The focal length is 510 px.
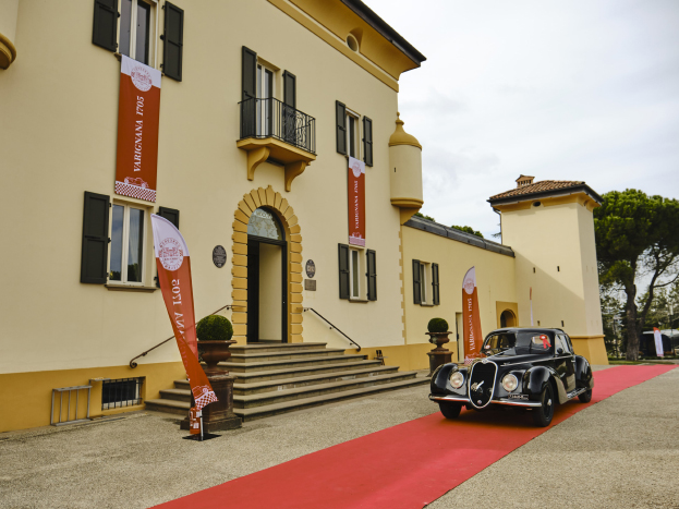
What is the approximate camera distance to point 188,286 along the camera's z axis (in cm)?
688

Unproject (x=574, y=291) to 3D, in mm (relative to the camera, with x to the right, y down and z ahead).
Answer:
(10945, 1722, 23929)

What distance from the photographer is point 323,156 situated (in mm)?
13870

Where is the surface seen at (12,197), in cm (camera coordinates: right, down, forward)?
(-486, -84, 751)

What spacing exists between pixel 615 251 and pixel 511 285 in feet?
33.9

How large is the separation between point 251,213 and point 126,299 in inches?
142

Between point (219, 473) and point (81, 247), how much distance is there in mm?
4875

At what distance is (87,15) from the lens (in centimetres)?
865

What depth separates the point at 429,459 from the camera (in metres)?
5.58

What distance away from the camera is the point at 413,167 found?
16666 millimetres

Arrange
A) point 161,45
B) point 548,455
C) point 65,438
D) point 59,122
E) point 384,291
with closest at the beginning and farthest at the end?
1. point 548,455
2. point 65,438
3. point 59,122
4. point 161,45
5. point 384,291

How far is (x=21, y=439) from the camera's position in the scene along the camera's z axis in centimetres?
668

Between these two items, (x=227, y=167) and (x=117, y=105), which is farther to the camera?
(x=227, y=167)

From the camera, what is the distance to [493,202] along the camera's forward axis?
26.4 meters

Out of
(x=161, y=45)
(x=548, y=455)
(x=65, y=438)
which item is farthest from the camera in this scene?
(x=161, y=45)

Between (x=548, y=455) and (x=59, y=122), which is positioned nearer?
(x=548, y=455)

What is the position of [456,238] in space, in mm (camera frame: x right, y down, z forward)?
(4736, -665, 20829)

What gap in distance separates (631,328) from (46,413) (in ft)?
111

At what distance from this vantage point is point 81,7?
8.56 metres

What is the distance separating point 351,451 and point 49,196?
6.02 metres

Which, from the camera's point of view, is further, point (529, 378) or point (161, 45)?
point (161, 45)

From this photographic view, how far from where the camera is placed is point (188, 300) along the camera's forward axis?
22.6 ft

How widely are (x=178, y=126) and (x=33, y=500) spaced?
7.36 meters
